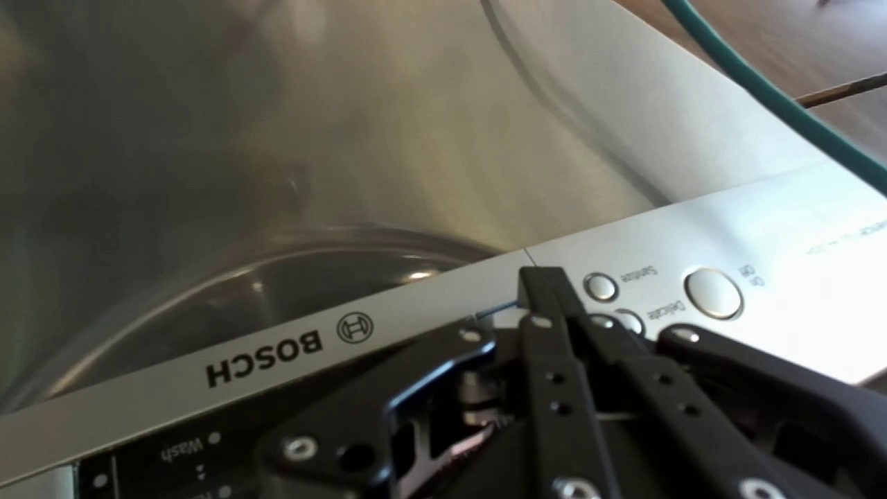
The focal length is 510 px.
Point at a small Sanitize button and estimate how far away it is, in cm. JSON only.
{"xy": [600, 287], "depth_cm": 18.2}
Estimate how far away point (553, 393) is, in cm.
9.3
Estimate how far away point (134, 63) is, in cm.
28.2
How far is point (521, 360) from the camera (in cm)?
10.9
